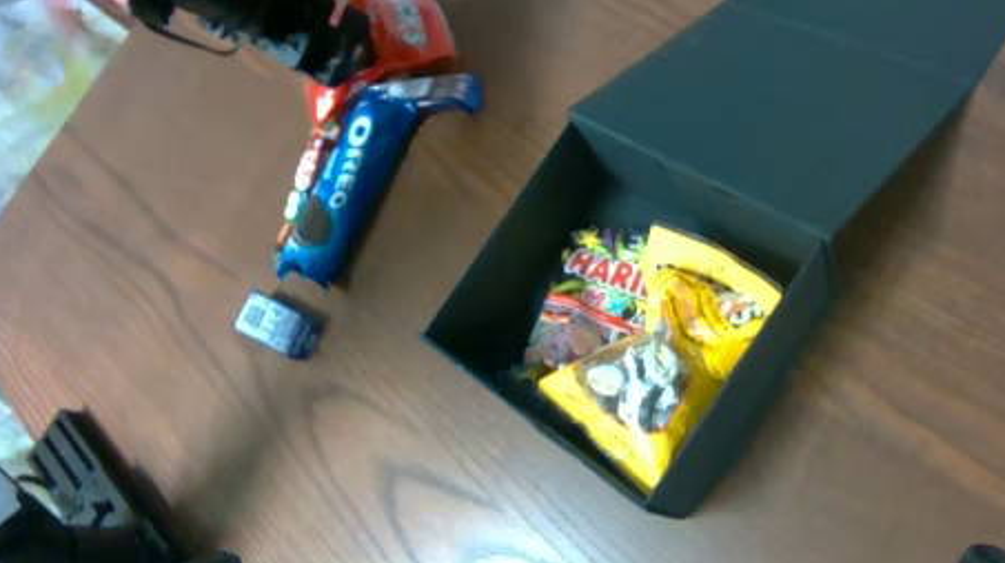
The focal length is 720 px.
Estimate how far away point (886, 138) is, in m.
0.44
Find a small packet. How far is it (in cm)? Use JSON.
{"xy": [637, 389], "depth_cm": 42.4}
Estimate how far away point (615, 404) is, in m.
0.43
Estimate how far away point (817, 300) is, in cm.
44.1
